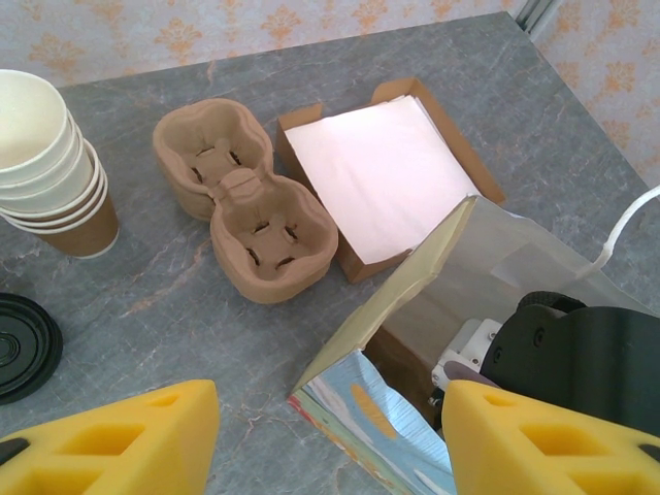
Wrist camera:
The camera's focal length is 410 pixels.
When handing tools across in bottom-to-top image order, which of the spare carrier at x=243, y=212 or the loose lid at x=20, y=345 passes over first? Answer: the loose lid
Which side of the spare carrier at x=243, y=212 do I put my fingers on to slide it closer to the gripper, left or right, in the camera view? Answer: left
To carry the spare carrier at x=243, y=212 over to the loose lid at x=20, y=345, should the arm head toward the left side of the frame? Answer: yes
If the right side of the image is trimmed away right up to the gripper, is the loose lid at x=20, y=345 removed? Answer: no
